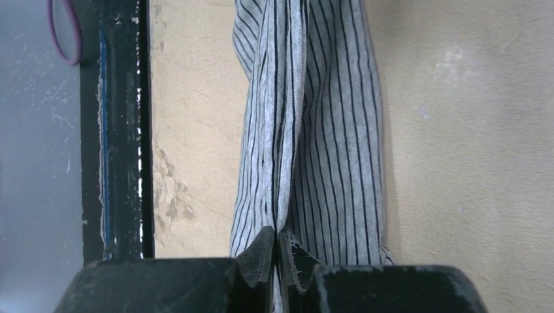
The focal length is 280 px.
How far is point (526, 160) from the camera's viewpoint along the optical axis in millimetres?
130

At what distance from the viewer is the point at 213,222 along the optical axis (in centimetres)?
23.6

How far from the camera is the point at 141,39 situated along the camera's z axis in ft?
0.918

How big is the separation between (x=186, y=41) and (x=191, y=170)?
114mm

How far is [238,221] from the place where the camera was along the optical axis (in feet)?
0.684

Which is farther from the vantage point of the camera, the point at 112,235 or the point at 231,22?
the point at 112,235

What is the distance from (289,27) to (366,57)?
48 millimetres

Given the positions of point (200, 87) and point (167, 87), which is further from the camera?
point (167, 87)

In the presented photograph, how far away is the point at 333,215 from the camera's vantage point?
16.9 cm

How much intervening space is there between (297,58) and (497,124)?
10.2 cm

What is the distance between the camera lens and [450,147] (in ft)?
0.479

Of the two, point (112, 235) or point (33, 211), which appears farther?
point (33, 211)

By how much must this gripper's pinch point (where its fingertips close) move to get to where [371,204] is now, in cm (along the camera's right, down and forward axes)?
(5.3, -1.1, 1.5)

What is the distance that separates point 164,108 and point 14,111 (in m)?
0.354

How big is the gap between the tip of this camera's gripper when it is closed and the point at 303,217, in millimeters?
32

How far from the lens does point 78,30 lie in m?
0.327

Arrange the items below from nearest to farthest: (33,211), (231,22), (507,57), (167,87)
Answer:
1. (507,57)
2. (231,22)
3. (167,87)
4. (33,211)

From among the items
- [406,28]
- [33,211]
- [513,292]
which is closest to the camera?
[513,292]

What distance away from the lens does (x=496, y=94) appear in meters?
0.135

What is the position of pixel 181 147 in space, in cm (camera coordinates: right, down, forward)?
(-9.1, -1.1, 25.5)

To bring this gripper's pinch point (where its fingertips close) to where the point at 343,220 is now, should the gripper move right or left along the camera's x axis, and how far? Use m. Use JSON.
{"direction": "right", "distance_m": 0.038}

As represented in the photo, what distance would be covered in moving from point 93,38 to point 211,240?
267 mm

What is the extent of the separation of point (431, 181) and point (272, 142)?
8.8 cm

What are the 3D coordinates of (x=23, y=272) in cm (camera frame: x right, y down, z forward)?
(-40.1, 17.5, 43.6)

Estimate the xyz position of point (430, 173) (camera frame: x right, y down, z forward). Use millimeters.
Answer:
(79, 7, 151)

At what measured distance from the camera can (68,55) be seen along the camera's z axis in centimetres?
34.7

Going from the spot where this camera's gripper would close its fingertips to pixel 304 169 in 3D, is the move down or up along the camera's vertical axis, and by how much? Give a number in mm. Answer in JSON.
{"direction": "up", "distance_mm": 30}
